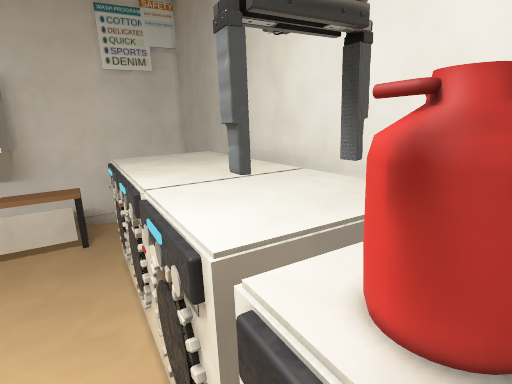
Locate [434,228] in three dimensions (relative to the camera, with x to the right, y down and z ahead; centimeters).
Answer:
(19.3, 3.9, 33.3)

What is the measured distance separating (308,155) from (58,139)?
127.20 inches

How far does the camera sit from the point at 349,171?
1.770 m

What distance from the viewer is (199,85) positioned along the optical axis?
3.631 m

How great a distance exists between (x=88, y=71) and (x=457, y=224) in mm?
4376

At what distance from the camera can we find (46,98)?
3.599 meters

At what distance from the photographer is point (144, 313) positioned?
83.12 inches

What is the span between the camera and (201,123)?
12.331ft

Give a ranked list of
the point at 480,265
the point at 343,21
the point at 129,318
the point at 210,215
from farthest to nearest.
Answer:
the point at 129,318
the point at 210,215
the point at 480,265
the point at 343,21

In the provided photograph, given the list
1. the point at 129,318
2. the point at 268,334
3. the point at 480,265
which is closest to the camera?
the point at 480,265

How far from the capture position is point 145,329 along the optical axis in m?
1.946

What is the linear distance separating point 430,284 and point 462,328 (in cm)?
5.6

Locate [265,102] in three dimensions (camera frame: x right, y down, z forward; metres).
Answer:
(0.075, -0.709, 2.437)

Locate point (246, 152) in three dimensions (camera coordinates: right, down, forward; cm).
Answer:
(-0.8, -3.4, 26.5)

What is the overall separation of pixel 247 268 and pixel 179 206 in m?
0.470

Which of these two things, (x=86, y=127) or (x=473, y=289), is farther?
(x=86, y=127)

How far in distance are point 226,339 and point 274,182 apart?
33.20 inches

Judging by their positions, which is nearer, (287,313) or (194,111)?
(287,313)

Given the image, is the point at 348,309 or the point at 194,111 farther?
the point at 194,111

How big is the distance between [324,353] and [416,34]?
141.4cm

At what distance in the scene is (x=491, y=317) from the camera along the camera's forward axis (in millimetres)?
327

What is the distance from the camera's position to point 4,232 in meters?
2.938

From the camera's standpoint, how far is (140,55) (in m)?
3.981
